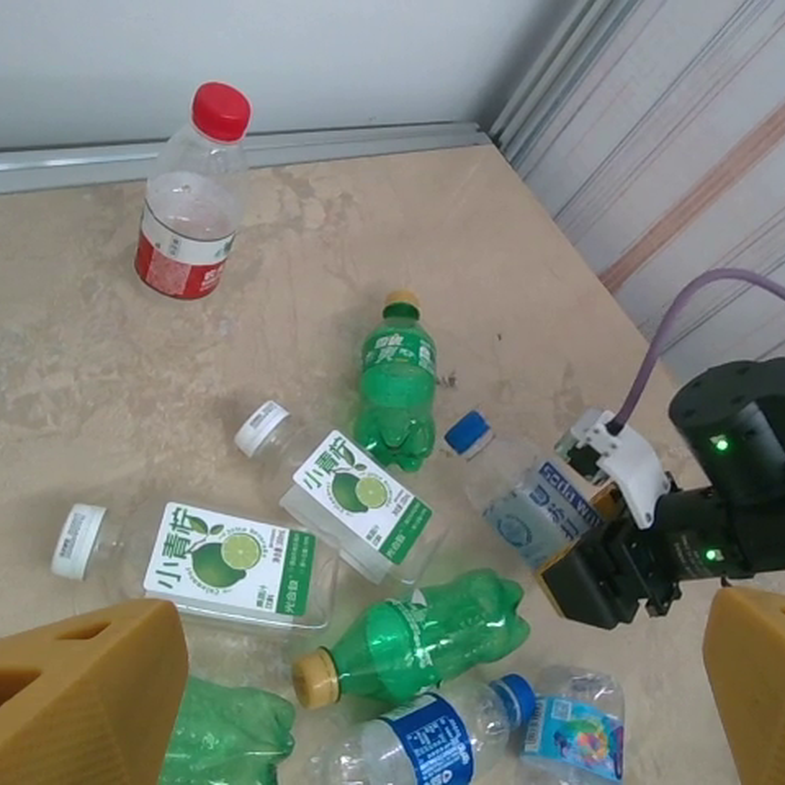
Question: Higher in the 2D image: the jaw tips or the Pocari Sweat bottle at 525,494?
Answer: The Pocari Sweat bottle at 525,494 is higher in the 2D image.

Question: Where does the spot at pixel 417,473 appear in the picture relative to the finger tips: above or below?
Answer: The spot at pixel 417,473 appears above the finger tips in the picture.

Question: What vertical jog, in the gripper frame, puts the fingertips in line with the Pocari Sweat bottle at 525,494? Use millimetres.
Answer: It's 196 mm down.

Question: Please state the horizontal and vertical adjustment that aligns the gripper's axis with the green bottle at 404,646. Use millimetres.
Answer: It's 20 mm to the left and 236 mm down in the gripper's frame.

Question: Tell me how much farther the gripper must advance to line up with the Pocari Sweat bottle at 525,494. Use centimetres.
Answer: 30.7 cm from the fingertips.

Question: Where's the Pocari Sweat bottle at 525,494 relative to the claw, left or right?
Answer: My answer: right.

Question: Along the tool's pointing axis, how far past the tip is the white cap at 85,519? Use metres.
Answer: 0.209 m along the approach axis.

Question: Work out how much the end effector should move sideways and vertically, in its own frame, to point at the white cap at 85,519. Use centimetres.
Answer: The sideways and vertical offset from the gripper's axis to the white cap at 85,519 is 19.3 cm to the left and 14.4 cm down.

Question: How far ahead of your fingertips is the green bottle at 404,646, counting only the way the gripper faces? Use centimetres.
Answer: 20.6 cm in the pointing direction.

